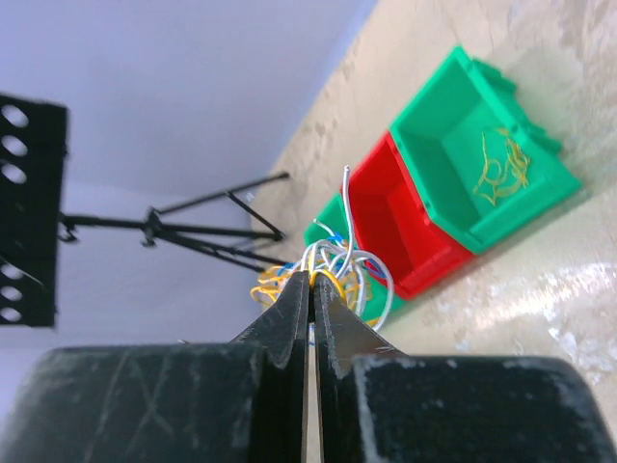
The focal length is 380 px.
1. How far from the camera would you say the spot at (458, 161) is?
The spot at (458, 161) sits about 46.8 centimetres away.
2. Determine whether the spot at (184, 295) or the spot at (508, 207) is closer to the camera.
The spot at (508, 207) is the nearer one.
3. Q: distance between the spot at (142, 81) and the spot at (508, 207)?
70.5 centimetres or so.
